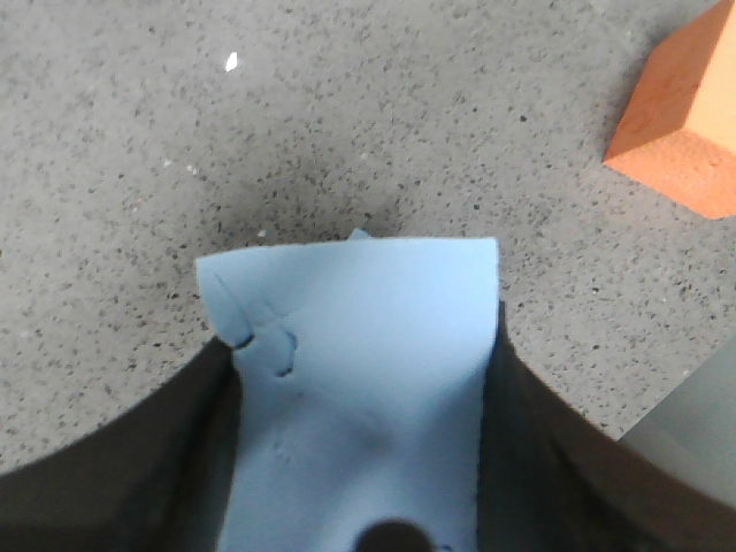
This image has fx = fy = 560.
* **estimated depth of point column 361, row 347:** 10.8 cm.
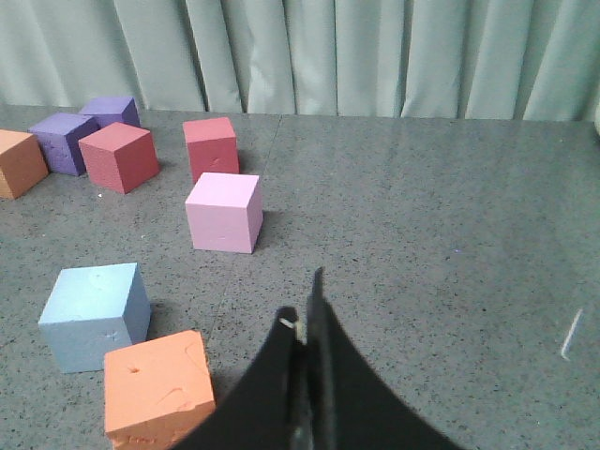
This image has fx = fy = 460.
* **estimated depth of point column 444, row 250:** 48.3 cm.
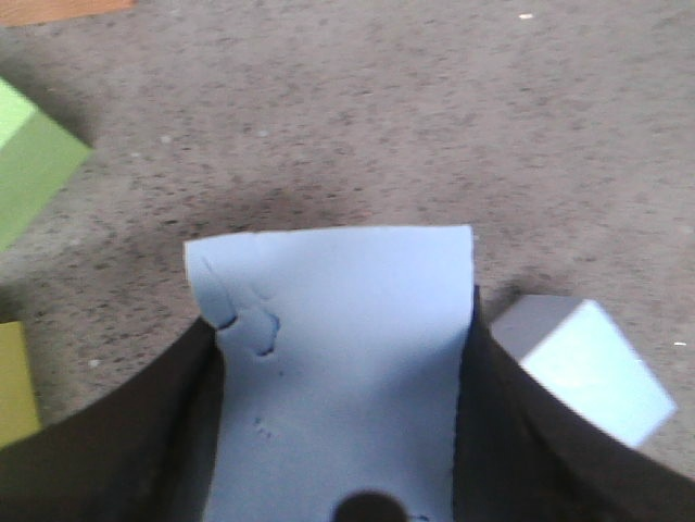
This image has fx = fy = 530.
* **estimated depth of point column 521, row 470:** 7.8 cm.
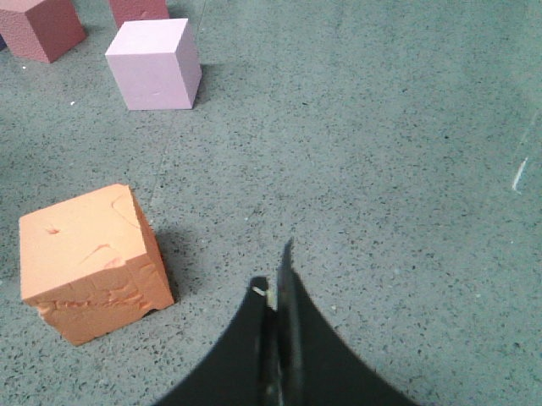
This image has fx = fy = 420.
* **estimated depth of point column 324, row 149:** 34.8 cm.
